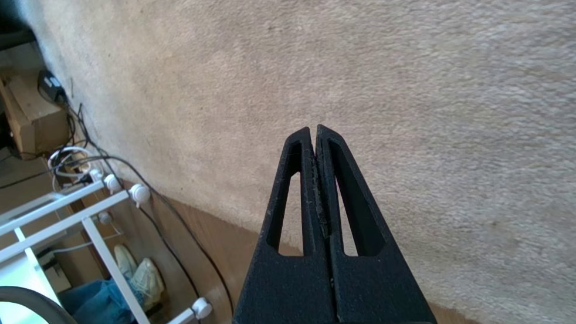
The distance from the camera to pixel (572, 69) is 8.5 in.
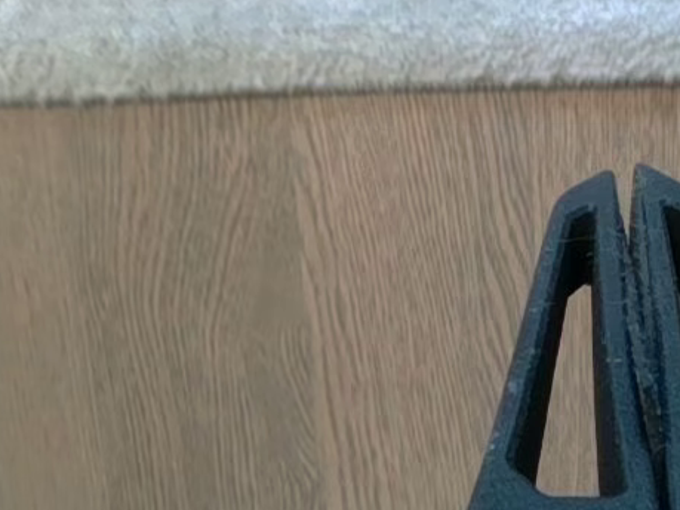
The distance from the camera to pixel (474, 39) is 19.1 in.
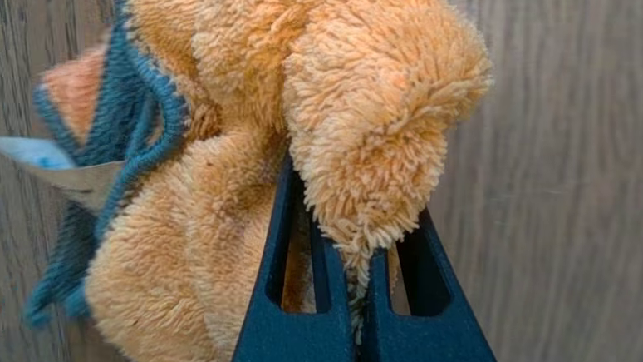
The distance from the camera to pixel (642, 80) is 6.6 in.
